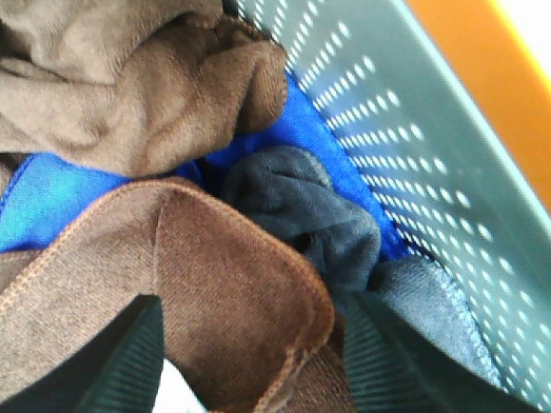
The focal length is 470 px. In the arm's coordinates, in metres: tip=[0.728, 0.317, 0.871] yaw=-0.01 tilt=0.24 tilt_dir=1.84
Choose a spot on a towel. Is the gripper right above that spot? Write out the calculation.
Towel: pixel (216, 267)
Spot straight below the gripper: (257, 281)
Offset right in the picture ≈ -0.014 m
Offset up in the picture ≈ 0.003 m
Picture right, in the arm's axes = (cos(yaw), sin(yaw)) = (cos(-0.01), sin(-0.01)) = (1.000, -0.010)
Picture up, in the arm's axes = (-sin(yaw), cos(yaw)) = (0.010, 1.000)
Move = offset right × picture right + offset up × picture up = -0.014 × (1.000, -0.010) + 0.003 × (0.010, 1.000) = (-0.014, 0.003) m
Target = tip + move = (0.728, 0.317) + (-0.014, 0.003) = (0.714, 0.320) m
Distance to move = √((-0.014)² + 0.003²) = 0.014 m
Lined up (within 0.02 m)? 0.014 < 0.02, so yes
